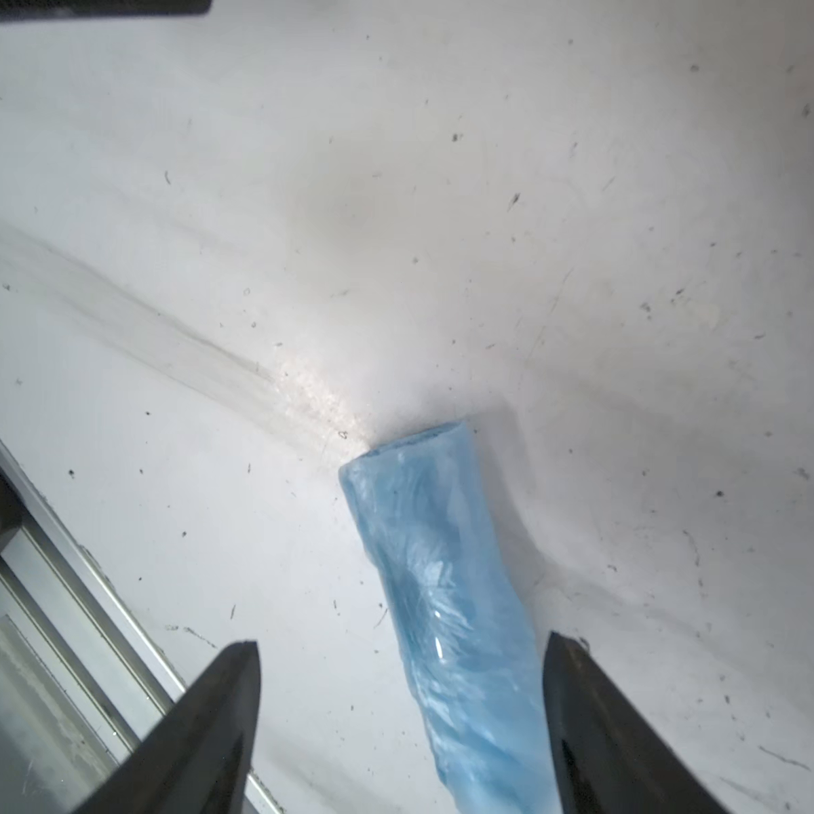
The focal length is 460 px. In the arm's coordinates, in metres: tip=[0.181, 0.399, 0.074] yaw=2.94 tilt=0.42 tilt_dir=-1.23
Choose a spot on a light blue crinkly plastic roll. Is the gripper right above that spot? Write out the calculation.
Light blue crinkly plastic roll: at (413, 487)
Going straight down, the gripper lands at: (425, 604)
Error right in the picture ≈ -0.003 m
Error up in the picture ≈ 0.030 m
Picture right, in the arm's axes = (cos(yaw), sin(yaw)) = (cos(2.94), sin(2.94)) = (-0.980, 0.200)
Picture up, in the arm's axes = (-sin(yaw), cos(yaw)) = (-0.200, -0.980)
Move = error right · picture right + error up · picture up = -0.003 · (-0.980, 0.200) + 0.030 · (-0.200, -0.980) = (-0.003, -0.030) m
Goal = tip + move = (0.181, 0.399) + (-0.003, -0.030) = (0.178, 0.369) m
Distance to move = √((-0.003)² + (-0.030)²) = 0.030 m
Lined up (within 0.02 m)? 0.030 ≥ 0.02, so no
